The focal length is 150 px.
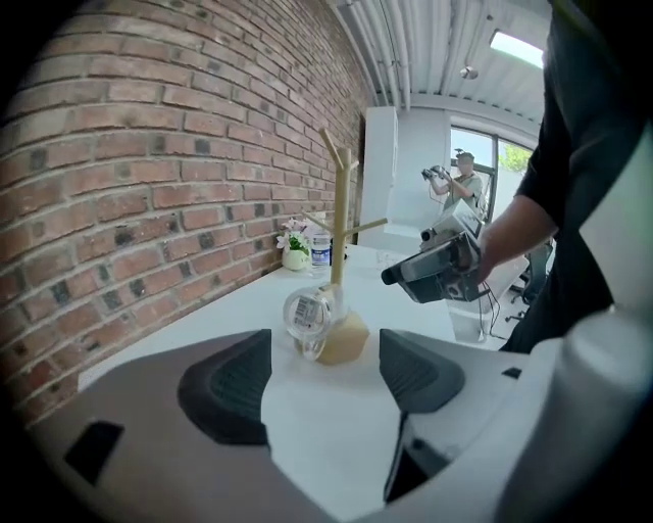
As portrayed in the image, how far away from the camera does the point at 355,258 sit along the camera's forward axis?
0.74 metres

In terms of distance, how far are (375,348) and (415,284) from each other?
6.11 inches

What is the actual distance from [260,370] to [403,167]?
280.3 centimetres

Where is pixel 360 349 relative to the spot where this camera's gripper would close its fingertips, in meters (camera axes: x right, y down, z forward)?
(0.050, 0.114, 0.139)

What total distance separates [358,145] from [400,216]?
4.819ft

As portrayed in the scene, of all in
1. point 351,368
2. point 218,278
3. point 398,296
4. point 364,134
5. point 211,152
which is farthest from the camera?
point 364,134

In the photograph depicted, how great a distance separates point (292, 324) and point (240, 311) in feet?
0.88

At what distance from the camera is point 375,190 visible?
4.217 feet

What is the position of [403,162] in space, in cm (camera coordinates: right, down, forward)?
(119.1, -149.3, 207.9)

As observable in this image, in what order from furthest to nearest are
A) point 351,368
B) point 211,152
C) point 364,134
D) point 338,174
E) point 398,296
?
point 364,134
point 398,296
point 211,152
point 351,368
point 338,174

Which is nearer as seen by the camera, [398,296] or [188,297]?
[188,297]

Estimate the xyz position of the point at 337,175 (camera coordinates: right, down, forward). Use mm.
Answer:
(13, -119, 208)

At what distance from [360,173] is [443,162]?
1.69 m

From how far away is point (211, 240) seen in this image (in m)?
0.35

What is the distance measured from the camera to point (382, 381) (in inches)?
8.16

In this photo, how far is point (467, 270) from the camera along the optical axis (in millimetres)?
178

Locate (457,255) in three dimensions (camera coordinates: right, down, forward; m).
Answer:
(0.189, -0.002, 0.187)

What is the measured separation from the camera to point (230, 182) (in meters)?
0.36

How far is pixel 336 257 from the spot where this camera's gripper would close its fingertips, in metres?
0.15

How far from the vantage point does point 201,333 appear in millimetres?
267

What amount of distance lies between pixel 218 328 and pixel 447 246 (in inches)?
18.33

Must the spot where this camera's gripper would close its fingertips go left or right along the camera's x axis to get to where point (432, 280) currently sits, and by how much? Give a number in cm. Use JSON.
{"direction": "right", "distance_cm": 15.4}

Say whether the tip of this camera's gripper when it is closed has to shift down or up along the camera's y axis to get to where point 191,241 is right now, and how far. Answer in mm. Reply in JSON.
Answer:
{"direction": "up", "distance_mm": 91}

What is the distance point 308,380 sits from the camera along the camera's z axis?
8.29 inches

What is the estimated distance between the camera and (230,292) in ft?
1.40

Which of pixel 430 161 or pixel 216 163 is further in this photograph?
pixel 430 161

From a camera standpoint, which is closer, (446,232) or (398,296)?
(446,232)
